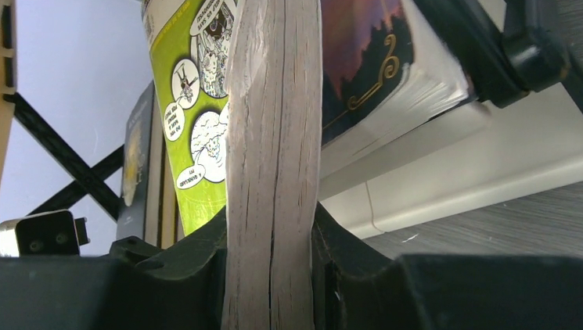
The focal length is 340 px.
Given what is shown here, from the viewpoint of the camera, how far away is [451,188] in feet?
1.142

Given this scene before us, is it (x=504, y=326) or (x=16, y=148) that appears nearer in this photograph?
(x=504, y=326)

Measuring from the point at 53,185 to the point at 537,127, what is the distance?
739 millimetres

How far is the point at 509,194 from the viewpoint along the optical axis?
0.314m

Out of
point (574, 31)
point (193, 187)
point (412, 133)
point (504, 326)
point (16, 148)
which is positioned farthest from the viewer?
point (16, 148)

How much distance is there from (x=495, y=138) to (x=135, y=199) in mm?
383

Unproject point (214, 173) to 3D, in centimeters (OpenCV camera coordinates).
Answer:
(-3.9, 0.5, 17.3)

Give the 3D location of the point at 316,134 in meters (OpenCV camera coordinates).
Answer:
(0.007, -0.009, 0.102)

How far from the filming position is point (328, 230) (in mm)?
102

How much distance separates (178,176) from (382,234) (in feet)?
1.051

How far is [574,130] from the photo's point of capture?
0.893 feet

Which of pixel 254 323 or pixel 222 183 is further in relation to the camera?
pixel 222 183

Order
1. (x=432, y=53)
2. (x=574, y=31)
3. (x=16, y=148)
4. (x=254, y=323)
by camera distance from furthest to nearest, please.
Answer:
(x=16, y=148) > (x=574, y=31) > (x=432, y=53) > (x=254, y=323)

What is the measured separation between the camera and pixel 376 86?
0.434ft

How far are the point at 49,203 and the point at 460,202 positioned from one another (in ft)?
1.635

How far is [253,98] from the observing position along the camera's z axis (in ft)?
0.316

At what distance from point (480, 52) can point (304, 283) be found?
0.109 m

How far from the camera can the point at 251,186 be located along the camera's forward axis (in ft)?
0.310

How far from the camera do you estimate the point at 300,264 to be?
9.8 cm

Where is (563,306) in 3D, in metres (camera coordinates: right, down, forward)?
(0.025, 0.013, 0.032)

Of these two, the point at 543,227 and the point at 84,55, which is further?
the point at 84,55

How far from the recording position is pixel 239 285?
0.091m
